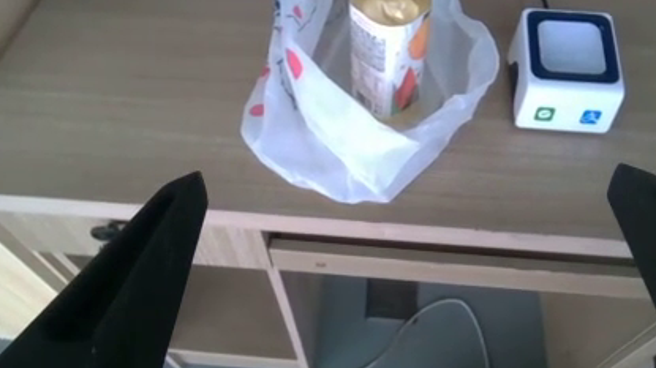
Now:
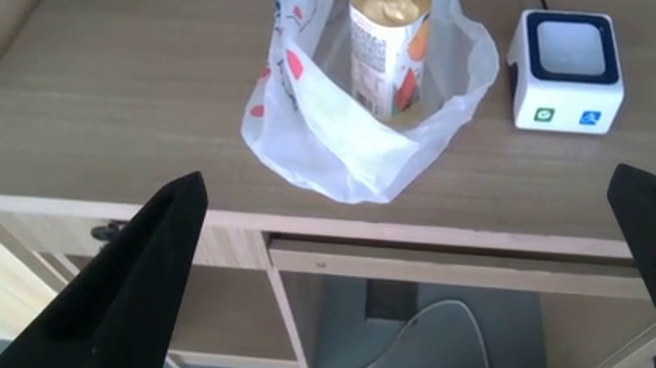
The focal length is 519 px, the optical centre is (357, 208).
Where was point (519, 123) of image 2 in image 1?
[519, 123]
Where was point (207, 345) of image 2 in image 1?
[207, 344]
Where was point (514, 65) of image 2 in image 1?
[514, 64]
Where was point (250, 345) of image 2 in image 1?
[250, 344]
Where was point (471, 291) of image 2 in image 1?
[472, 290]
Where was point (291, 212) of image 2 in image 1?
[291, 212]
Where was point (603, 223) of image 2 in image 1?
[603, 223]
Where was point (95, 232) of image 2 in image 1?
[95, 232]
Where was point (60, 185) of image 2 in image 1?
[60, 185]
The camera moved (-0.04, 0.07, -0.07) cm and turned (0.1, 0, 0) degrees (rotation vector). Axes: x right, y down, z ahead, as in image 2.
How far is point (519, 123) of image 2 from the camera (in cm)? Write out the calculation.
Same point in image 1: (519, 123)
Lens distortion: small
Corrected for the turn = (519, 123) rotated by (-0.1, 0, 0) degrees = (519, 124)
Parallax in y = 124 - 123 = 1 px, too small to triangulate
Estimated depth ≈ 51.7 cm
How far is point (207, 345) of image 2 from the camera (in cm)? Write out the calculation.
Same point in image 1: (207, 344)
Lens distortion: small
Corrected for the turn = (207, 344) rotated by (-0.1, 0, 0) degrees = (207, 345)
Parallax in x = 207 - 207 = 0 px, too small to triangulate
Estimated depth ≈ 100.4 cm
